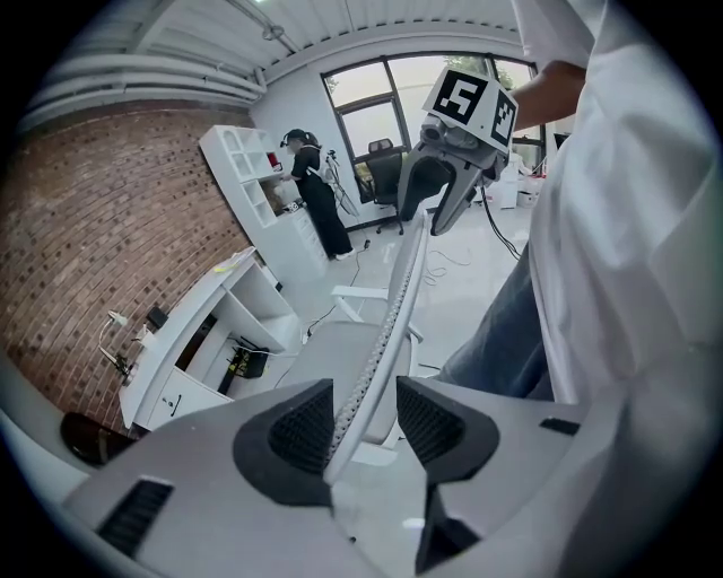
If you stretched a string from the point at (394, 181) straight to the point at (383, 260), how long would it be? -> 123.3 cm
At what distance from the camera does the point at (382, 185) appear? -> 213.1 cm
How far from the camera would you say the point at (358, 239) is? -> 245.9 cm
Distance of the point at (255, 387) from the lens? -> 107.4 cm
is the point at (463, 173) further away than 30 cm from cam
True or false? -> false
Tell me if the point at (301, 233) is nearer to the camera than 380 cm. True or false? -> true
